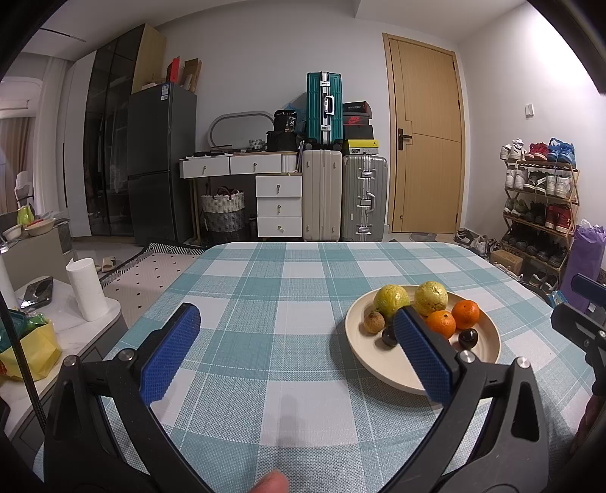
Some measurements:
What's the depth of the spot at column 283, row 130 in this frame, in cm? 162.2
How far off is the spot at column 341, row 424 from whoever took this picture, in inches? 5.6
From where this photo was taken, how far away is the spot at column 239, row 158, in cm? 163.3
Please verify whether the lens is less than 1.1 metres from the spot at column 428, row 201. nope
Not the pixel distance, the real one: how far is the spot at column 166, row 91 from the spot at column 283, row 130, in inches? 42.3
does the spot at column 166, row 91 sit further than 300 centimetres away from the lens nope
